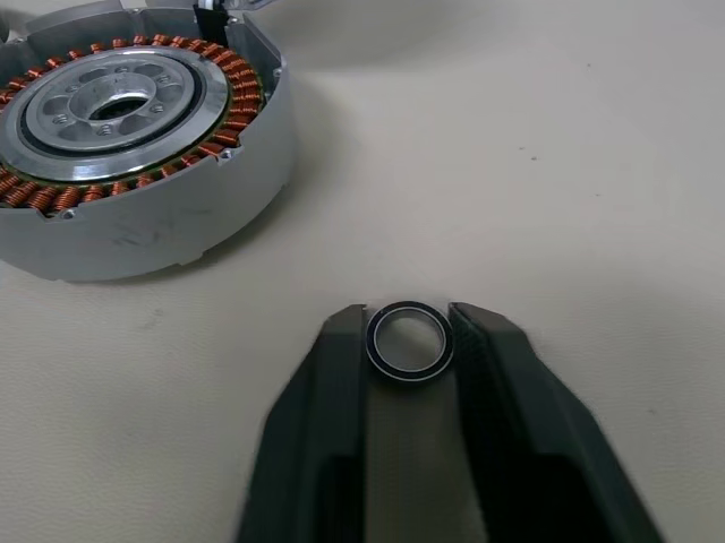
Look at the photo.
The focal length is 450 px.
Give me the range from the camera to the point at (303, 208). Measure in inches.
4.8
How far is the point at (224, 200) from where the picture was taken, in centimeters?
10.5
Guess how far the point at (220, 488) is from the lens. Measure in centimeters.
8.3
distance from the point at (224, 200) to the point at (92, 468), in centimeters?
6.2
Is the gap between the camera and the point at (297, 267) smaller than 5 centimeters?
Nope
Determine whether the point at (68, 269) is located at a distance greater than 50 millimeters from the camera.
Yep
